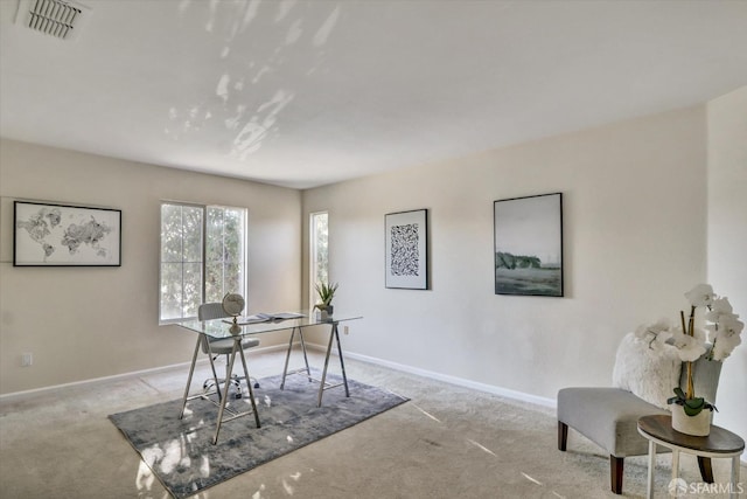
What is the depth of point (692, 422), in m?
1.791
